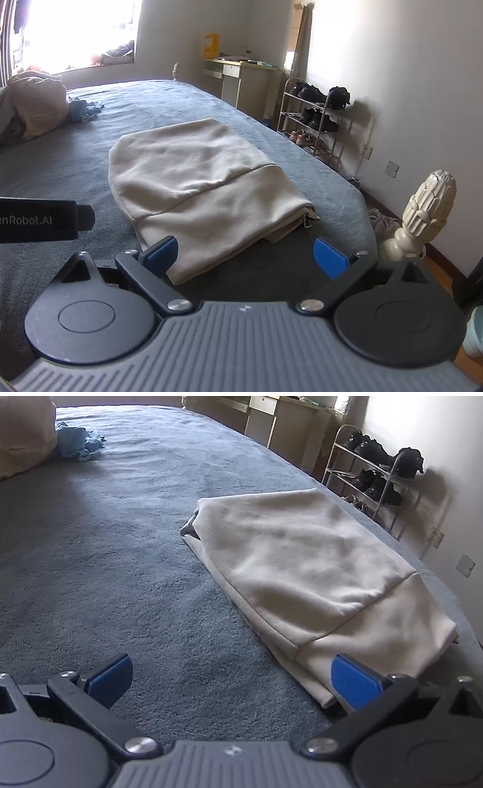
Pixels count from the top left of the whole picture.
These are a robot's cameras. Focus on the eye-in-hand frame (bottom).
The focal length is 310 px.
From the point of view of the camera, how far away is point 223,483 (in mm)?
588

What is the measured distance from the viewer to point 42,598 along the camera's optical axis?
0.258 m

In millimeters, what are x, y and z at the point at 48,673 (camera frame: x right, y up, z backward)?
(-152, -67, -200)

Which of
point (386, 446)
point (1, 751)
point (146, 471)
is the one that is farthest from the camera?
point (386, 446)

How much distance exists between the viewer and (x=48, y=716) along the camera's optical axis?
0.273ft

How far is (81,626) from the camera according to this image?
0.245 metres

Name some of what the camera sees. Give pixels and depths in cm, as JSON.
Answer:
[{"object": "grey-blue bed cover", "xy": [64, 570], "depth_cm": 29.6}, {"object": "blue cloth", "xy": [78, 443], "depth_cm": 55.1}, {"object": "folded cream garment", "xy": [316, 575], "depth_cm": 31.2}]

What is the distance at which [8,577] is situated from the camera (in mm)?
264

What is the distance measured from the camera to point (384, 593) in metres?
0.301

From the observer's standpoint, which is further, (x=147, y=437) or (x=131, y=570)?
(x=147, y=437)

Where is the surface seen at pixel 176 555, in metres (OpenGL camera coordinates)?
(-0.079, 0.045, -0.364)

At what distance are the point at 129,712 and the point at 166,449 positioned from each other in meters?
0.684

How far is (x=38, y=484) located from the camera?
45.2 cm

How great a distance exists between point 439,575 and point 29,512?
1657 mm

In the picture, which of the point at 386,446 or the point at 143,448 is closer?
the point at 143,448

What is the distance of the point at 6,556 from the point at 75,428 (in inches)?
16.43

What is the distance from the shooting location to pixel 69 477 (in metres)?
0.494

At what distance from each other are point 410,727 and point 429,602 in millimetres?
312
